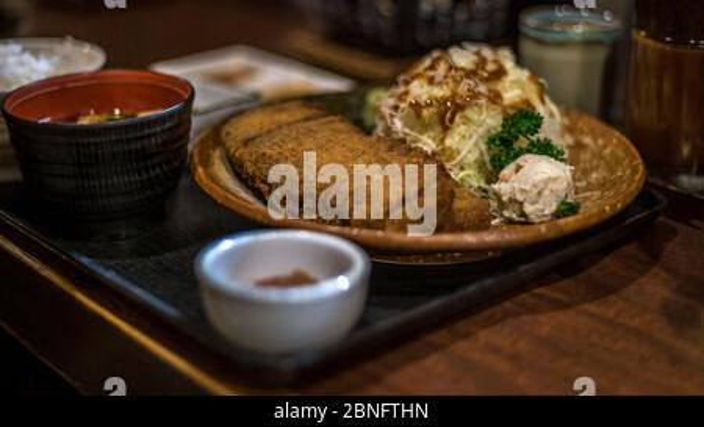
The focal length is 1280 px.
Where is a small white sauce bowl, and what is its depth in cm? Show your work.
Position in the image: (283, 304)
Opposite edges: (201, 287), (366, 291)
Apparent span = √((366 - 201)² + (291 - 287)²) = 165 px
Real span ≈ 7.9 cm
Distance from the camera = focal length × real span / apparent span = 1280 × 7.9 / 165 = 61.3 cm
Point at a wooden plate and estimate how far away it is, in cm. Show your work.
Position in the image: (592, 175)
Opposite edges: (213, 197), (639, 191)
Apparent span = √((639 - 213)² + (197 - 191)²) = 426 px
Real span ≈ 24.7 cm
Distance from the camera = focal length × real span / apparent span = 1280 × 24.7 / 426 = 74.2 cm
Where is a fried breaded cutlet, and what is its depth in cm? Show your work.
Position in the image: (349, 152)
Opposite edges: (227, 124), (490, 215)
Apparent span = √((490 - 227)² + (215 - 124)²) = 278 px
Real span ≈ 16.3 cm
Distance from the camera = focal length × real span / apparent span = 1280 × 16.3 / 278 = 75.1 cm
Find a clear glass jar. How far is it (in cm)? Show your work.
Position in the image: (570, 52)
Opposite edges: (545, 7), (601, 113)
Apparent span = √((601 - 545)² + (113 - 7)²) = 120 px
Real span ≈ 8.5 cm
Distance from the camera = focal length × real span / apparent span = 1280 × 8.5 / 120 = 90.7 cm
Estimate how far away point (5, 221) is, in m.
0.756
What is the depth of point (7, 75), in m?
0.822
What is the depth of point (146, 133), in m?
0.715
